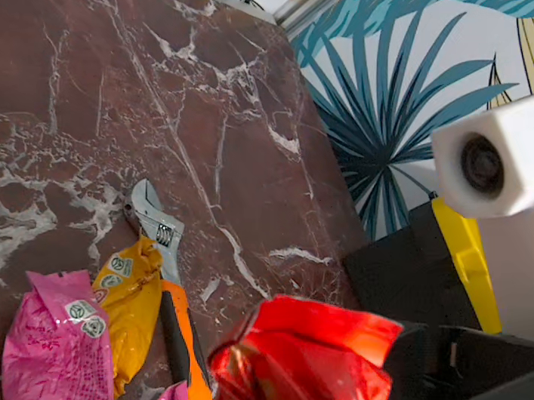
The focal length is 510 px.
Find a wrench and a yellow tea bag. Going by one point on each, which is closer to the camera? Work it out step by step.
Wrench: pixel (148, 219), depth ≈ 41.0 cm
Yellow tea bag: pixel (128, 281), depth ≈ 32.6 cm
Comparison: 32.6 < 41.0
Closer to the camera: yellow tea bag
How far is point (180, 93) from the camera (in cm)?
52.6
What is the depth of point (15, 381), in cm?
27.9
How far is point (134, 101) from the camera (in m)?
0.47
